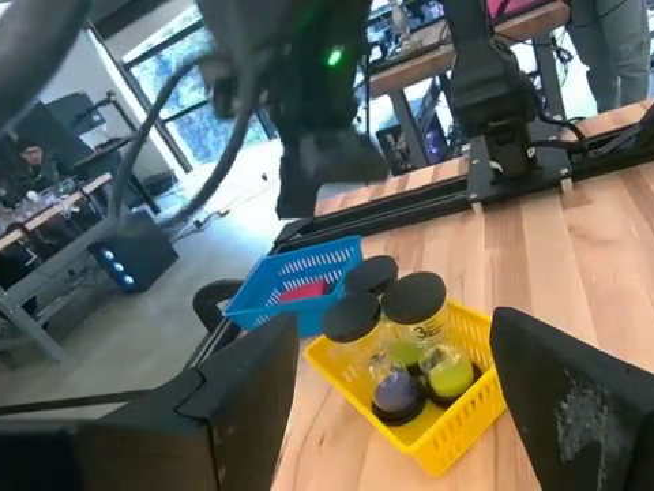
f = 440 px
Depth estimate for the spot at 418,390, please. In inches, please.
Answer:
Roughly 13.4 in from the viewpoint.
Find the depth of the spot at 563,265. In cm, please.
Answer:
Depth: 40.2 cm.
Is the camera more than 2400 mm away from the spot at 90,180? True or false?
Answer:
true
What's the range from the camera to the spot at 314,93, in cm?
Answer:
29.5 cm or so.
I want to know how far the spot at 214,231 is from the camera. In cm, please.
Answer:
It's 400.1 cm away.
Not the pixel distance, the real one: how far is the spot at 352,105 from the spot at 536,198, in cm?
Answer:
I'd say 31.8 cm.
